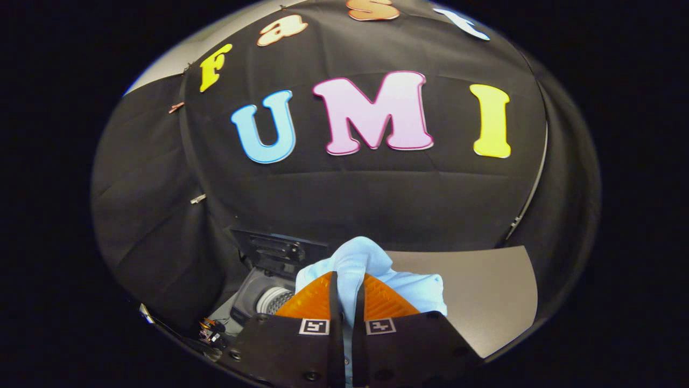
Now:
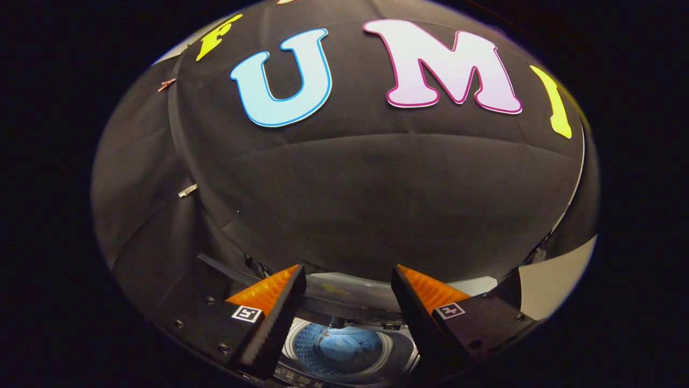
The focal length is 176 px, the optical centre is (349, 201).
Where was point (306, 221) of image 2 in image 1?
[285, 225]
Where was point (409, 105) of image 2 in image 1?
[340, 153]
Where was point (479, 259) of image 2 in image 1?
hidden
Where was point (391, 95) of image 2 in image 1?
[328, 147]
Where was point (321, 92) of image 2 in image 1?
[289, 144]
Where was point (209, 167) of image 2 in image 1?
[215, 183]
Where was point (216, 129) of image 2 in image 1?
[222, 157]
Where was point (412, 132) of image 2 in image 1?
[343, 170]
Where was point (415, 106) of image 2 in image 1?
[344, 154]
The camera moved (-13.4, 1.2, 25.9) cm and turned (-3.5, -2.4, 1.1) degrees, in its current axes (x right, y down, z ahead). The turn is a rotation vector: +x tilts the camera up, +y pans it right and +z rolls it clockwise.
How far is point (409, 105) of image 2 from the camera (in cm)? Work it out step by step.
Same point in image 1: (340, 153)
Lens distortion: too large to triangulate
Depth ≈ 30.5 cm
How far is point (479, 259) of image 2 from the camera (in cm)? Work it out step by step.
Same point in image 1: hidden, so can't triangulate
Depth ≈ 52.6 cm
